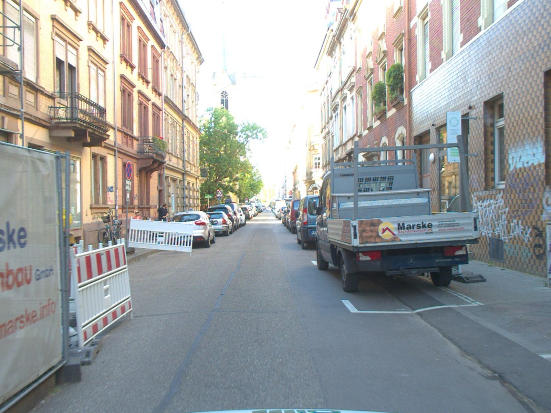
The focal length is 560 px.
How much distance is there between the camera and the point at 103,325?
254 inches

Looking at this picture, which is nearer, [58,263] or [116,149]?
[58,263]

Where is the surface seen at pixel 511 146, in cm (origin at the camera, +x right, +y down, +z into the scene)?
(503, -123, 1194)

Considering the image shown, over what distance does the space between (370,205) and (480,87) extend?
4910mm

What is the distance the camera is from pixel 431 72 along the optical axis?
17865 mm

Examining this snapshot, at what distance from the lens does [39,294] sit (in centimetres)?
443

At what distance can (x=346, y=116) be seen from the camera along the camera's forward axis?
38009 mm

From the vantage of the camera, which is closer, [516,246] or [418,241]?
[418,241]

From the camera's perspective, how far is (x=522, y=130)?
11344mm

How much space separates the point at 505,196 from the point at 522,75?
8.17 feet

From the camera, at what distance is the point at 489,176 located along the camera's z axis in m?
13.3

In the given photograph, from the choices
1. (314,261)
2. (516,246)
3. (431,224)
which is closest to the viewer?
(431,224)

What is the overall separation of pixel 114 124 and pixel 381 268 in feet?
56.0

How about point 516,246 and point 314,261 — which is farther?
point 314,261

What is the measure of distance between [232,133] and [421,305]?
58.9 m

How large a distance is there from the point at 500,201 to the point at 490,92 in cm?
247

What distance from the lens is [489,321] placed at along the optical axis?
699 centimetres

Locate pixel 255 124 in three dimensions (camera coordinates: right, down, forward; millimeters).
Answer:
(-2394, -9371, 66467)

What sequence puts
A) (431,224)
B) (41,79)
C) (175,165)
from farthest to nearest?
(175,165)
(41,79)
(431,224)

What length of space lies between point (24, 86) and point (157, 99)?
18.9 metres

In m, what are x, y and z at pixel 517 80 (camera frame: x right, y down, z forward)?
(5.00, -2.48, 11.56)

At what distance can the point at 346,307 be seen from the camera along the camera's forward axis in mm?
8416

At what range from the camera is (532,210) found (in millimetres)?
11027
